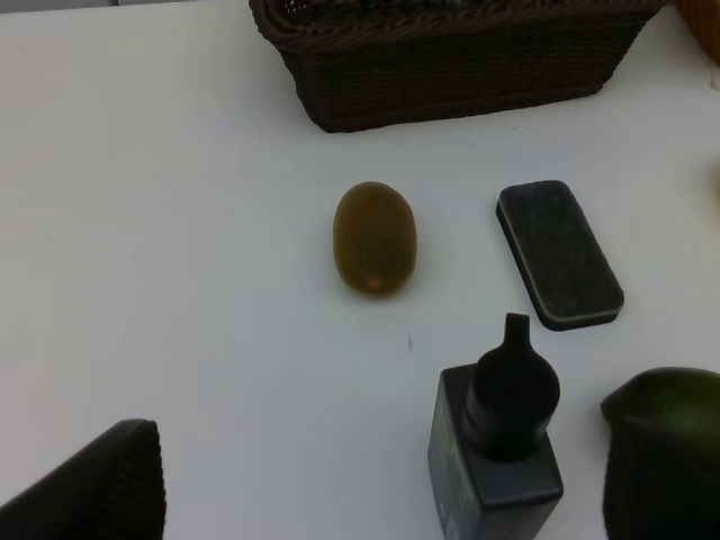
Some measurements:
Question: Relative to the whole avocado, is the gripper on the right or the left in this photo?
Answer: left

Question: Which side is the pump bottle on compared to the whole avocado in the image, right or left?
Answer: left

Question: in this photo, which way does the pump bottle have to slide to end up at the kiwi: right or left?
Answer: left

